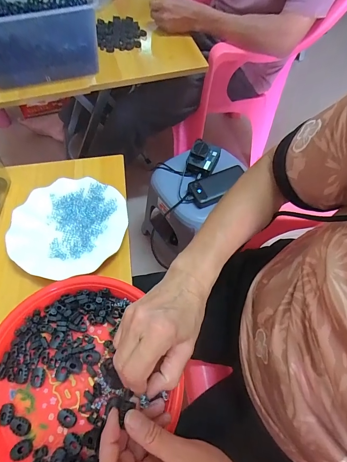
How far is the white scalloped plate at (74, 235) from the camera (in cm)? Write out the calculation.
Edge pixels: (6, 231), (126, 231)
Actual size ≈ 19.2 cm
Size in the image = 126 − 6 = 120 px
Focal length ≈ 280 px
Depth = focal length × actual size / size in the image = 280 × 19.2 / 120 = 44.8 cm
